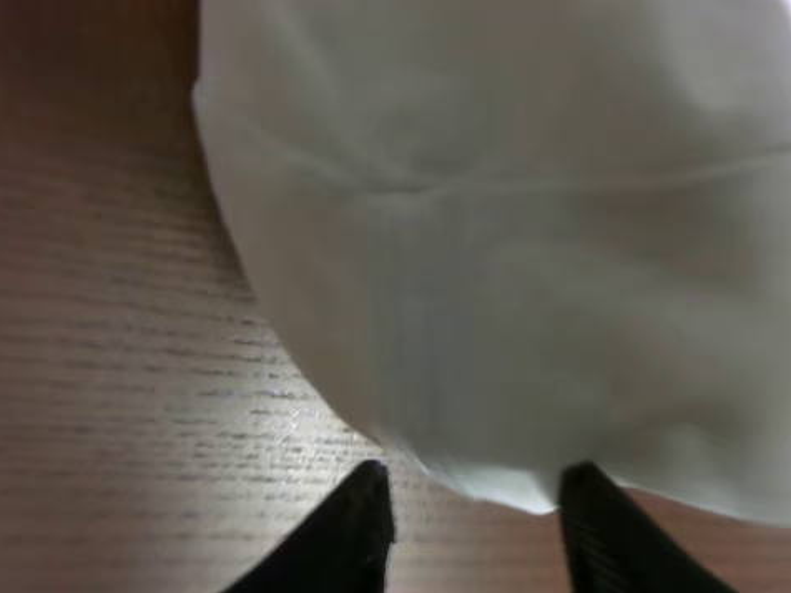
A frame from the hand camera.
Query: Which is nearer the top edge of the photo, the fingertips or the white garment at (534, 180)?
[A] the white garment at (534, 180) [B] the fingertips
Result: A
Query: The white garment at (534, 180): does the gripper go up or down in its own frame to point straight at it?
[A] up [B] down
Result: A
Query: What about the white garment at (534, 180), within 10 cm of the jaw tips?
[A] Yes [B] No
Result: A
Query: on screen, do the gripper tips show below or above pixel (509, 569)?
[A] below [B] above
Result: B
